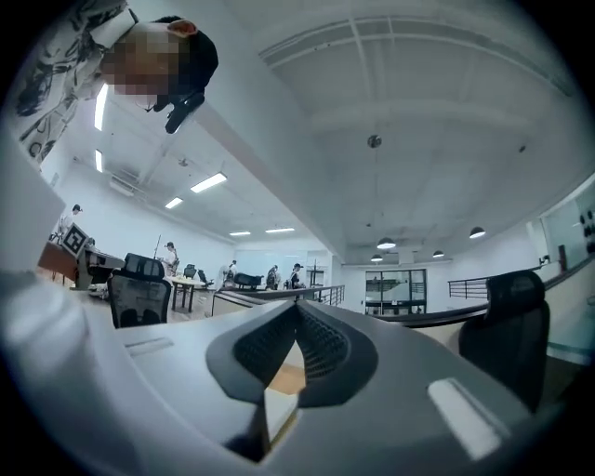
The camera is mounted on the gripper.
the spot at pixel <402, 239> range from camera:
226.1 in.
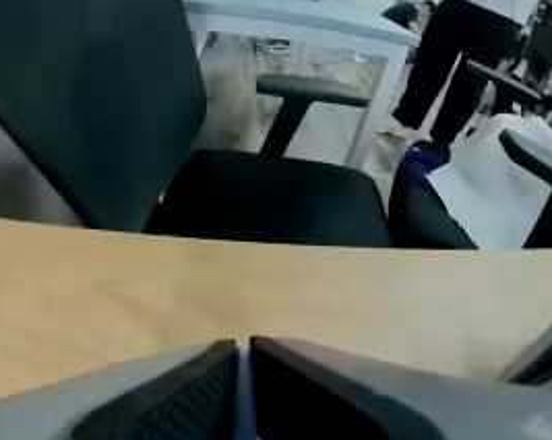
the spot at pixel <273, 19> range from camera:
27.3 in.
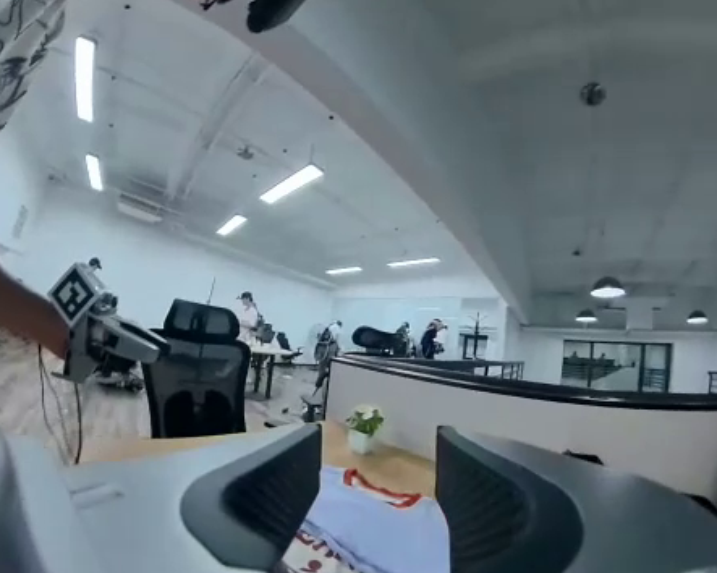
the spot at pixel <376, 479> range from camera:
18.3 in.
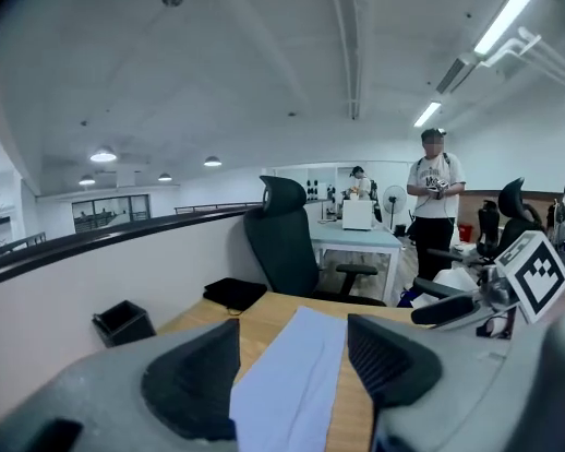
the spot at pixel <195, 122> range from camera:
150.3 in.
